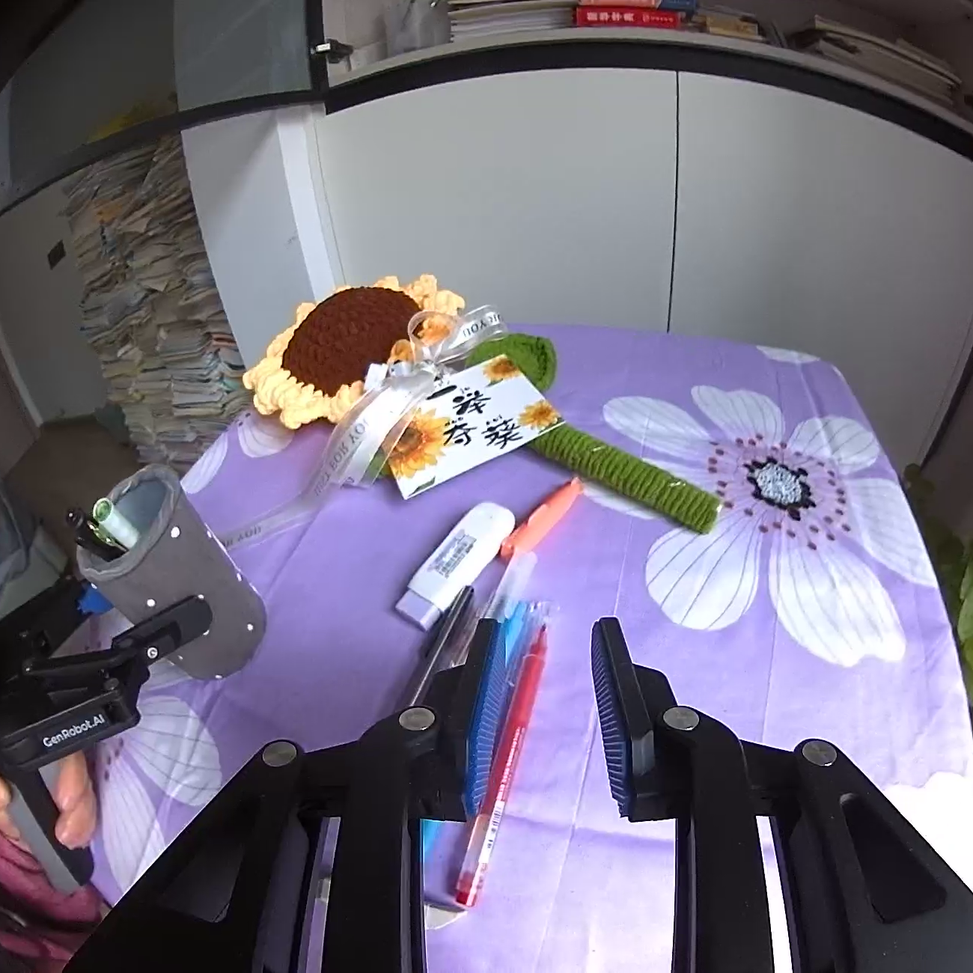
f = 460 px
camera proximity the white correction tape vs the crochet sunflower = the white correction tape
the white correction tape width across = 1.0 inches
greater camera distance (the red pen at pixel (507, 742), the black pen at pixel (440, 637)) = the black pen
deeper of the holder and the orange pen at pixel (541, 517) = the orange pen
the table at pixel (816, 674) camera distance = 7.4 inches
